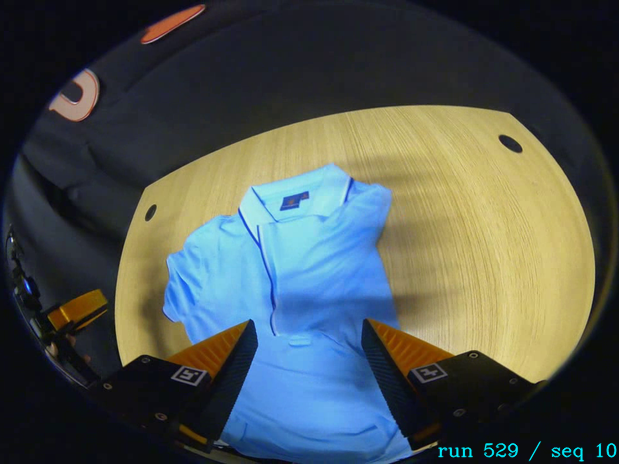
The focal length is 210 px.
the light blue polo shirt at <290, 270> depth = 22.8 centimeters
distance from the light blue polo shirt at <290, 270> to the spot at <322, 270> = 3.8 centimeters
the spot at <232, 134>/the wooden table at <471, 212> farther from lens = the spot at <232, 134>
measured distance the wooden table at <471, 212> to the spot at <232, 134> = 47.8 centimeters
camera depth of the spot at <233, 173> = 36.6 centimeters
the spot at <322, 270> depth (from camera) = 21.6 centimeters
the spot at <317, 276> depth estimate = 21.5 centimeters
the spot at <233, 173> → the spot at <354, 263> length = 29.8 centimeters
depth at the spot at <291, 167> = 32.0 centimeters
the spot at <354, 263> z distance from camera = 20.9 centimeters
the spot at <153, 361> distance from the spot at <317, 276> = 17.9 centimeters
